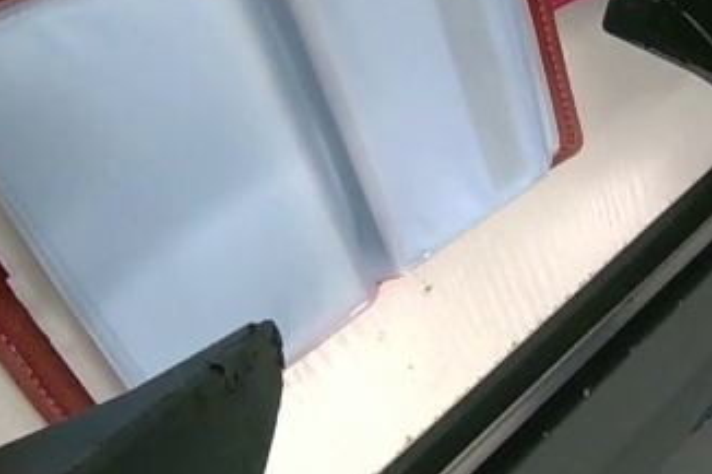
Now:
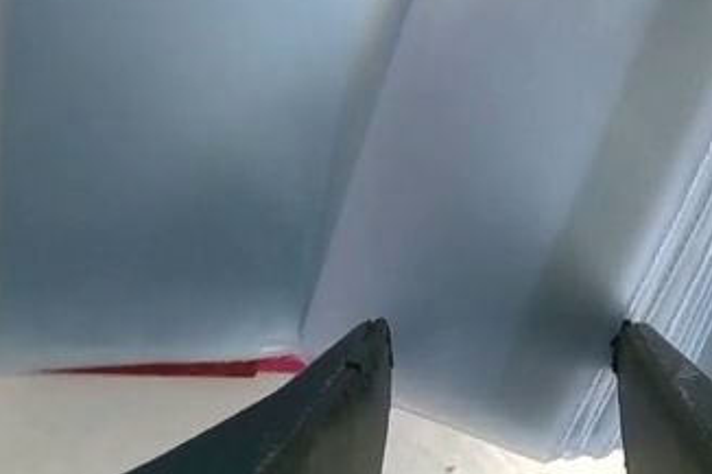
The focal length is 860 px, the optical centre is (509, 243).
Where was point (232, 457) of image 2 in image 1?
on the gripper
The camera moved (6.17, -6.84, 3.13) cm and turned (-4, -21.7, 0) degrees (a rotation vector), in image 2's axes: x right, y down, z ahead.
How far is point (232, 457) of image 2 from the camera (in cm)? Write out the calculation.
In image 1: it moves with the camera, so can't triangulate
Depth by eye ≈ 8.7 cm
